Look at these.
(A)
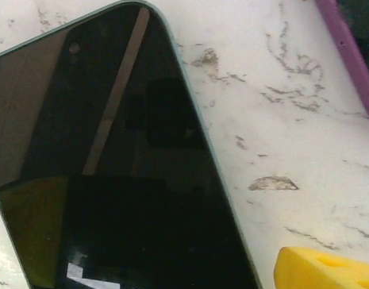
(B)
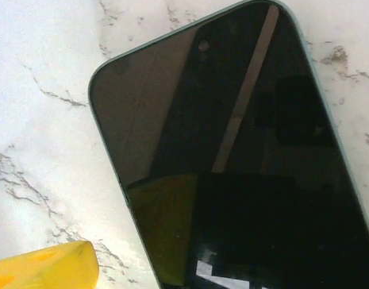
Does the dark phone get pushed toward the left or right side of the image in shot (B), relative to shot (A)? Right
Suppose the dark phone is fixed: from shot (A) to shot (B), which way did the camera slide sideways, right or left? Left
